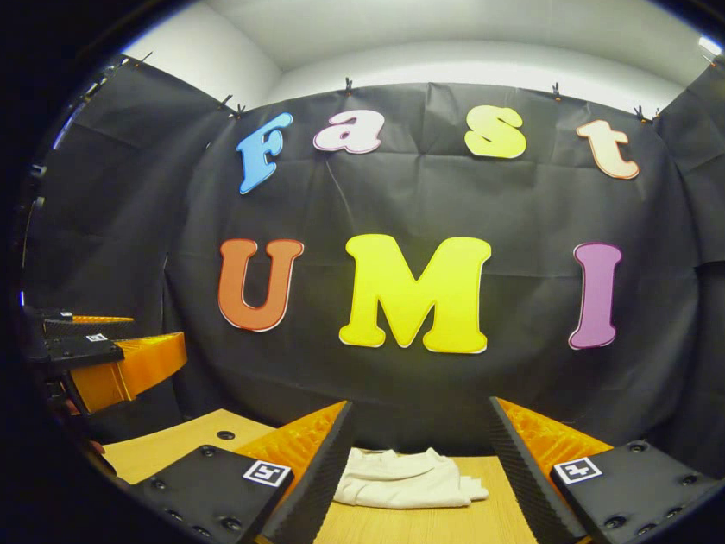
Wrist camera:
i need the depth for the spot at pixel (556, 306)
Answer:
About 21.4 in.
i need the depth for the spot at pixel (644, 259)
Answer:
About 18.7 in.
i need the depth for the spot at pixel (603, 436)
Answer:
About 16.5 in.
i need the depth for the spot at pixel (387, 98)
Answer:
About 32.6 in.
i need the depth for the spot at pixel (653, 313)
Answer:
About 17.2 in.
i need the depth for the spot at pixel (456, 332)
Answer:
About 24.0 in.
